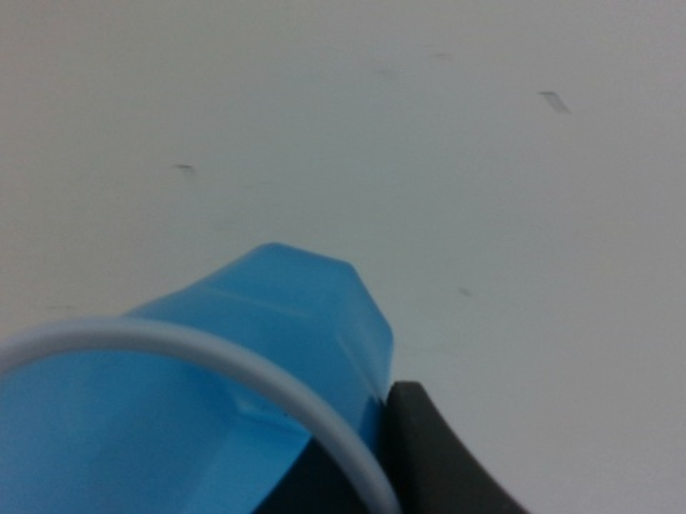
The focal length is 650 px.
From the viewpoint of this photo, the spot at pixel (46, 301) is 37.1 cm away.
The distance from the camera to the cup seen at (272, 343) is 21.8 cm.
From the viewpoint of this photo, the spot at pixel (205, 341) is 15.8 cm away.
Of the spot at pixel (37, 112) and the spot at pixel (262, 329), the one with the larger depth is the spot at pixel (37, 112).
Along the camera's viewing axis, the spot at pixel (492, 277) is 34.5 cm out.
